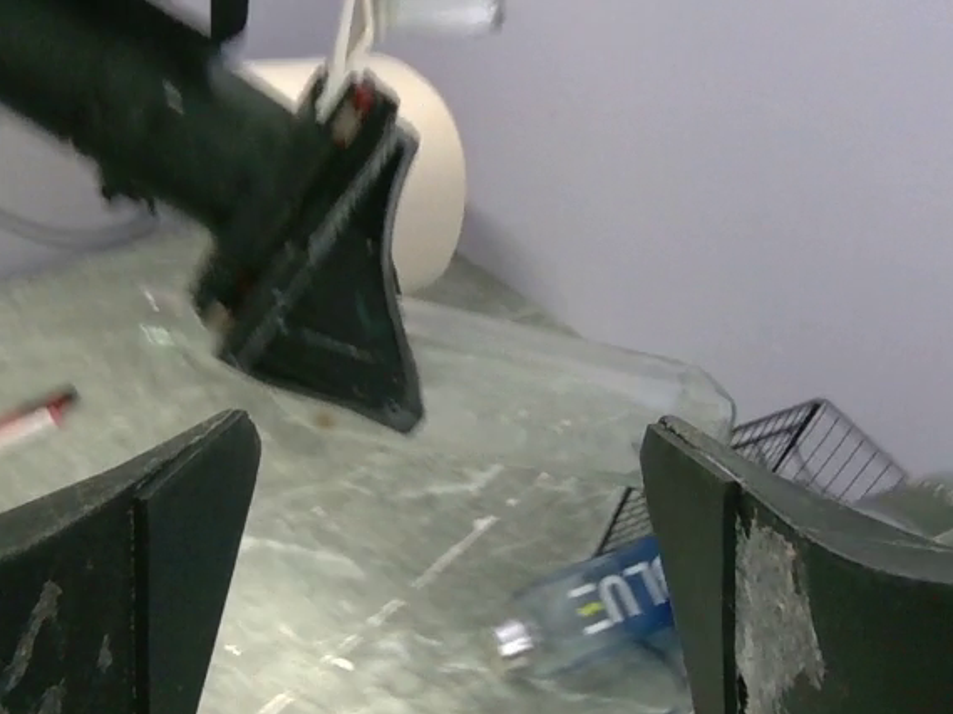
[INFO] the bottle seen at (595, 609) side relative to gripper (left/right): right
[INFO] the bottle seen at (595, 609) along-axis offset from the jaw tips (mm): 93
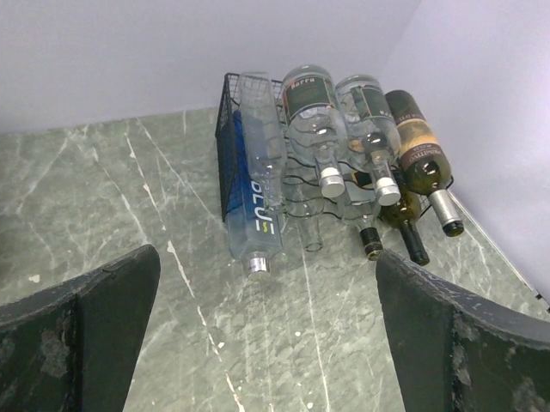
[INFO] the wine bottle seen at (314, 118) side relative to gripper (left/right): right
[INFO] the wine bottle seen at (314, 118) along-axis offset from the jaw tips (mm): 362
